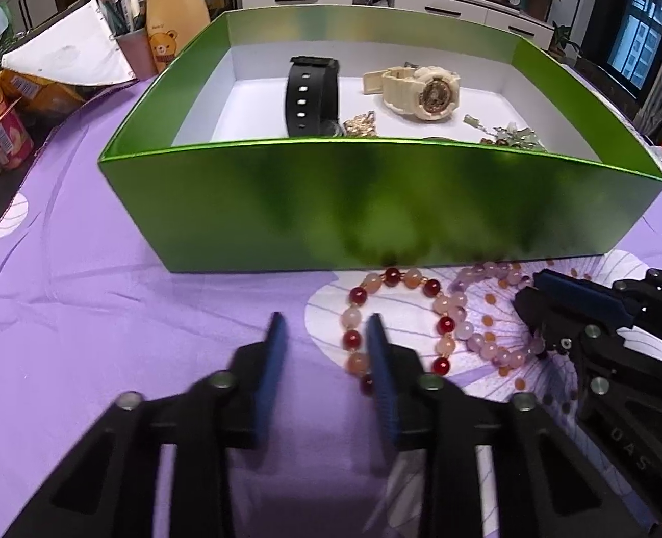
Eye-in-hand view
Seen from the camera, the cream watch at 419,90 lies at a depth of 8 inches.
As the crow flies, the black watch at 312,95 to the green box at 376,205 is 3 inches.
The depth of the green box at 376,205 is 4 inches.
